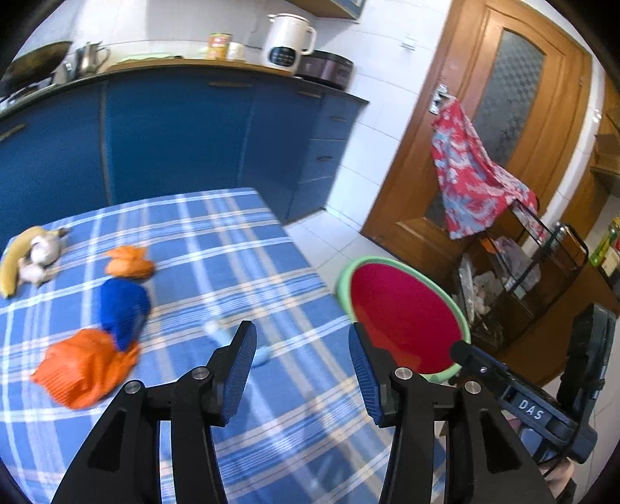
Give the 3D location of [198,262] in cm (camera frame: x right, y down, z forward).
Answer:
(-13.3, -0.3, 28.1)

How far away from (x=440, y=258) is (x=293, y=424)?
1316 mm

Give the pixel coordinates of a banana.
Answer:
(15, 255)

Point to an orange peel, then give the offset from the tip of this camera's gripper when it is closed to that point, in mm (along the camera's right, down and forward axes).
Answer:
(129, 264), offset (-193, -36, 82)

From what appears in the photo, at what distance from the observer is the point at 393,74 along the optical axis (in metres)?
0.92

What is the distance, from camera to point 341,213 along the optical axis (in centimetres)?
153.9

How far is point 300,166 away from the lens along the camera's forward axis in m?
1.07

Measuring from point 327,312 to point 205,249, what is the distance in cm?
17.7

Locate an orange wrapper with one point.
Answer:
[83,366]

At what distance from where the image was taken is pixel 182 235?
0.31m

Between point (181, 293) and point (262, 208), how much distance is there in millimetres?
223

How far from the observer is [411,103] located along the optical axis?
950 mm

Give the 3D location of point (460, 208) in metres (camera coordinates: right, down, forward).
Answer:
(0.642, -0.231, 0.814)

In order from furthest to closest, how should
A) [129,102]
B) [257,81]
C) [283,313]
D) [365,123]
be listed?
[365,123]
[257,81]
[129,102]
[283,313]

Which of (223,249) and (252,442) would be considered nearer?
(252,442)

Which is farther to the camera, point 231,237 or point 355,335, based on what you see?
point 231,237

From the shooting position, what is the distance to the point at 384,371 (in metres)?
0.08

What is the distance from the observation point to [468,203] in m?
0.77

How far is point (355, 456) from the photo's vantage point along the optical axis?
16.1 centimetres

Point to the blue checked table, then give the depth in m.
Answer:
(240,248), 0.316 m

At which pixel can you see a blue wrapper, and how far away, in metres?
[122, 306], 0.172 metres

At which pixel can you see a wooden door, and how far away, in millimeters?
(484, 128), 762 millimeters

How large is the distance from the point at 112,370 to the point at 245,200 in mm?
349
